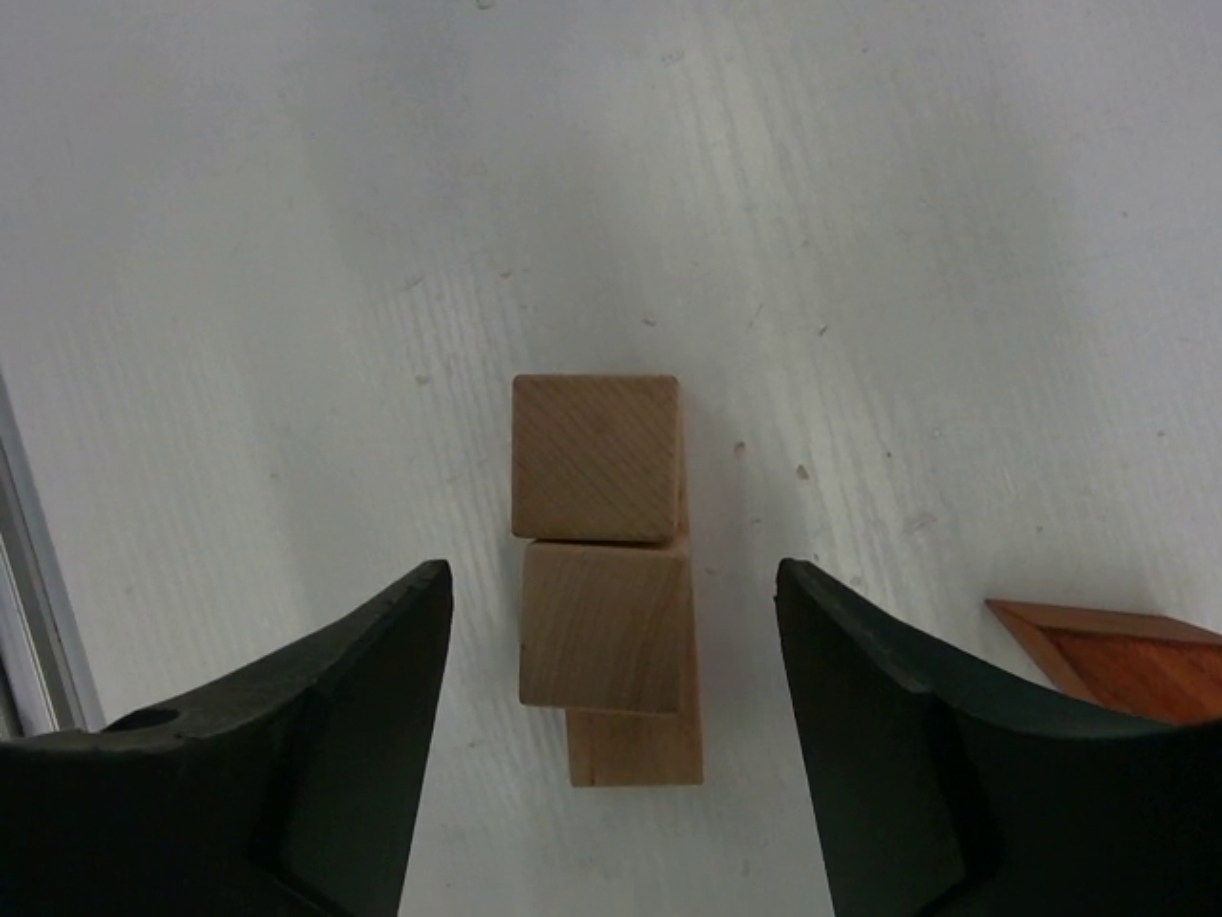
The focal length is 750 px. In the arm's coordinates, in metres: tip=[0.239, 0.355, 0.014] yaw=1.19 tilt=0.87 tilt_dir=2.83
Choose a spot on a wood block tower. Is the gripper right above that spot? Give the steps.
Wood block tower: pixel (608, 627)
Where the gripper would land: (619, 560)
Offset right in the image ~ -0.001 m
Offset up in the image ~ -0.011 m
Image right, in the arm's axes = (cos(yaw), sin(yaw)) = (cos(1.19), sin(1.19)) = (0.372, 0.928)
Image up, in the arm's axes = (-sin(yaw), cos(yaw)) = (-0.928, 0.372)
Move = offset right * image right + offset up * image up = -0.001 * (0.372, 0.928) + (-0.011) * (-0.928, 0.372) = (0.010, -0.005) m
Goal = tip + move = (0.239, 0.355) + (0.010, -0.005) = (0.249, 0.350) m
Length of the move = sqrt(0.010**2 + (-0.005)**2) = 0.011 m
Lined up (within 0.02 m)? 0.011 < 0.02, so yes
